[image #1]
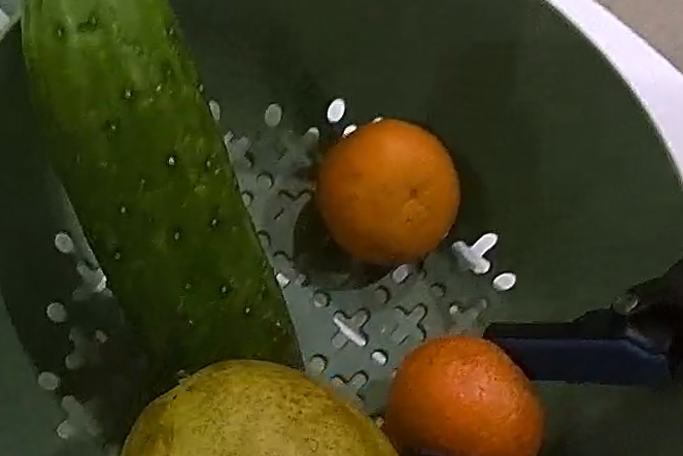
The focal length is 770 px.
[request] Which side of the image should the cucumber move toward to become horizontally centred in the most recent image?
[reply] right
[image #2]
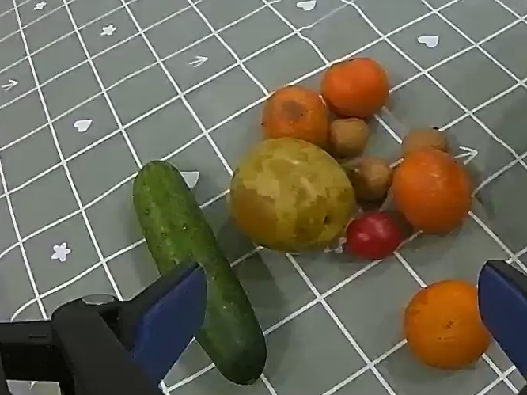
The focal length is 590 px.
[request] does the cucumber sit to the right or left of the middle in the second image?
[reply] left
